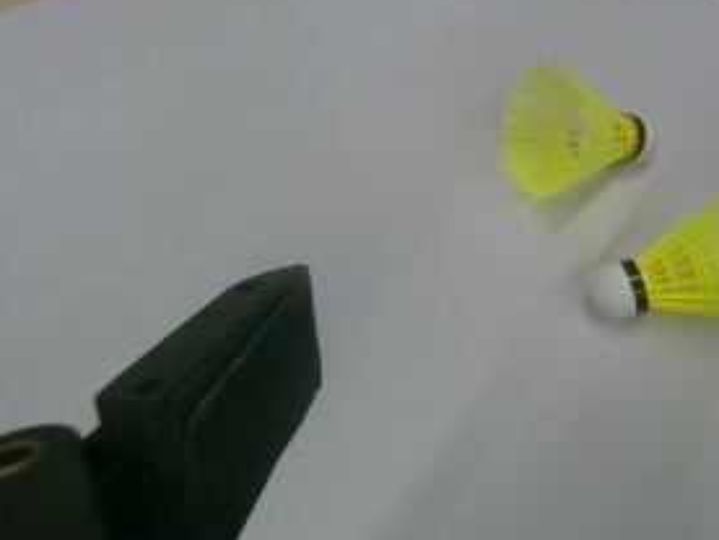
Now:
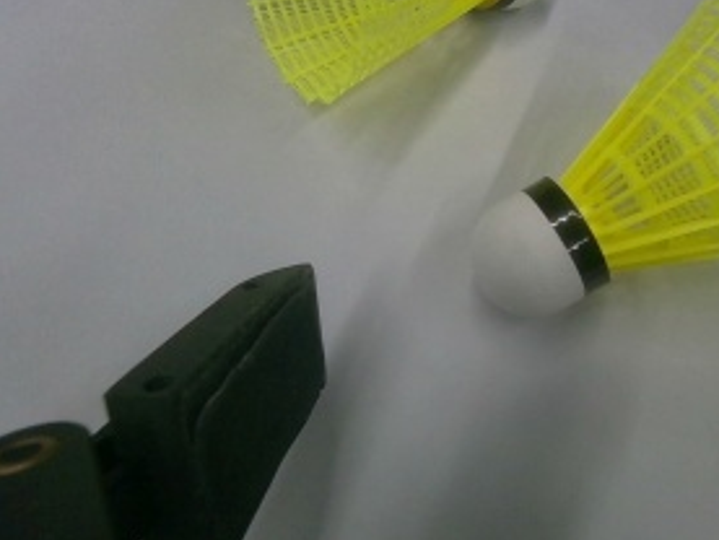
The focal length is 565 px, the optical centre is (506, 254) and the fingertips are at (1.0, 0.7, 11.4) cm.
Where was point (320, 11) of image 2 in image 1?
[534, 146]
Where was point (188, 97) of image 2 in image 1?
[465, 177]
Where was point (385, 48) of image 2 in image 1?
[563, 173]
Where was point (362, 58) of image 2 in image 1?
[554, 179]
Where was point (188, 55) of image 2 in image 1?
[467, 155]
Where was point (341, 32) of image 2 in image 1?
[542, 159]
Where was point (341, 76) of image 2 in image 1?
[541, 184]
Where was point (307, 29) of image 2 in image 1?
[526, 154]
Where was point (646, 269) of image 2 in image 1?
[667, 310]
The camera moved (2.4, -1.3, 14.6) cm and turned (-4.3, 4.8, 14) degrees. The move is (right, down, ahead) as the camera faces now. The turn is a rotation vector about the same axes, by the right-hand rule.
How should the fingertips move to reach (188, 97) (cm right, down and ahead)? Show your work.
Match in image 1: (465, 177)
Lens distortion: small
Without the rotation = (465, 177) rotated by (4.3, -4.8, -14) degrees = (393, 151)
Shift in x = 393 − 188 = 205 px
Pixels from centre = 393 − 506 = -113 px
Depth = (focal length × move right − pixels from centre × move ahead) ÷ shift = (565 × 2.4 − (-113) × 14.6) ÷ 205 = (1356 − (-1649.8)) ÷ 205 = 3005.8 ÷ 205 = 14.7 cm
Right of the camera = (x − centre x) × depth ÷ focal length = (188 − 506) × 14.7 ÷ 565 = -8.3 cm
Down from the camera = (y − centre y) × depth ÷ focal length = (97 − 254) × 14.7 ÷ 565 = -4.1 cm
From the fingertips = (right, down, depth) − fingertips = (-8.3, -4.1, 14.7) − (1.0, 0.7, 11.4) = (-9.3, -4.8, 3.3) cm
Between the fingers? no
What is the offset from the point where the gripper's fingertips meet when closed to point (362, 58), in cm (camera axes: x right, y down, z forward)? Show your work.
Match in image 1: (554, 179)
Lens distortion: small
Without the rotation = (554, 179) rotated by (4.3, -4.8, -14) degrees = (482, 132)
Shift in x = 482 − 362 = 120 px
Pixels from centre = 482 − 506 = -24 px
Depth = (focal length × move right − pixels from centre × move ahead) ÷ shift = (565 × 2.4 − (-24) × 14.6) ÷ 120 = (1356 − (-350.4)) ÷ 120 = 1706.4 ÷ 120 = 14.2 cm
Right of the camera = (x − centre x) × depth ÷ focal length = (362 − 506) × 14.2 ÷ 565 = -3.6 cm
Down from the camera = (y − centre y) × depth ÷ focal length = (58 − 254) × 14.2 ÷ 565 = -4.9 cm
From the fingertips = (right, down, depth) − fingertips = (-3.6, -4.9, 14.2) − (1.0, 0.7, 11.4) = (-4.6, -5.6, 2.8) cm
Between the fingers? no
